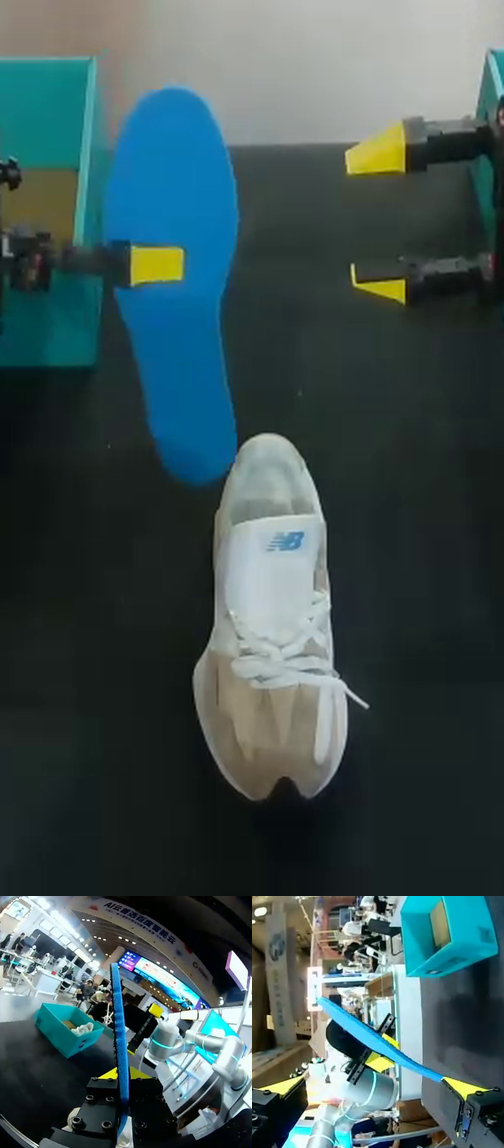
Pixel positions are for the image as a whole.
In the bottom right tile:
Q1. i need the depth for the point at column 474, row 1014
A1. 49.4 centimeters.

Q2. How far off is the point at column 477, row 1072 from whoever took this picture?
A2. 48.3 centimeters.

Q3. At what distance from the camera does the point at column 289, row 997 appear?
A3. 616.4 centimeters.

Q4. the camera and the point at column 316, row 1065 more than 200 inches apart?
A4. Nope.

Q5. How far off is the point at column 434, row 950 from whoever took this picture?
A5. 70.2 centimeters.

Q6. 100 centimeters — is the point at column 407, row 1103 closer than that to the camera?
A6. Nope.

